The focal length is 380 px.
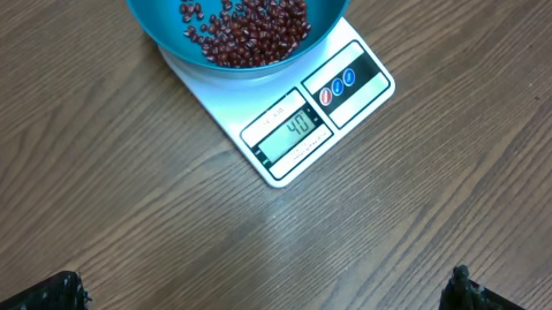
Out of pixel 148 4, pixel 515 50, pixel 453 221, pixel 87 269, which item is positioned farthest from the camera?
pixel 515 50

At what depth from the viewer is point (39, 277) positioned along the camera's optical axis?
320 millimetres

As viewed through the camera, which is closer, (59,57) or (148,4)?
(148,4)

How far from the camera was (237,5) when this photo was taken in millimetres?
324

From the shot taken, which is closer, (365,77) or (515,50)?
(365,77)

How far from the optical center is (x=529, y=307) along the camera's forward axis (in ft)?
1.128

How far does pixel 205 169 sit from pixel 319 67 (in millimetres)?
140

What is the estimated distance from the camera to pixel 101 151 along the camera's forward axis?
341 millimetres

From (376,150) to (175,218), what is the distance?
19.7 centimetres

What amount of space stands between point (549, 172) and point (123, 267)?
0.410 metres

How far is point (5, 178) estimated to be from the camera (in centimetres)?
33.1

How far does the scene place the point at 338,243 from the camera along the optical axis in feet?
1.120

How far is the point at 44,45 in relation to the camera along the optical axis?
353mm

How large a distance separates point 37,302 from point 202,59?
266 mm

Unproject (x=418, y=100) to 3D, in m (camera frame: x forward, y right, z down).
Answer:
(0.367, 0.139, -0.053)

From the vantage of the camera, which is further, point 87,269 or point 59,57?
point 59,57

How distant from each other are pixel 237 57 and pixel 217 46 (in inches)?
0.79

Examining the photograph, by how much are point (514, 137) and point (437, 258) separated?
5.60 inches

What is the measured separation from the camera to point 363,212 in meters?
0.347

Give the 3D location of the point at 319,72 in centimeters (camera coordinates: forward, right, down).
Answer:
(34.2, 3.9, -7.5)

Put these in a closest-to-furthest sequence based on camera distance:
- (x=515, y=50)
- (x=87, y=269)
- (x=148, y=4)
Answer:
(x=148, y=4) → (x=87, y=269) → (x=515, y=50)

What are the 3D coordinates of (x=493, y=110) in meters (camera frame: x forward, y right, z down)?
(0.371, 0.214, -0.044)

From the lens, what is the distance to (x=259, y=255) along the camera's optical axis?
0.335m
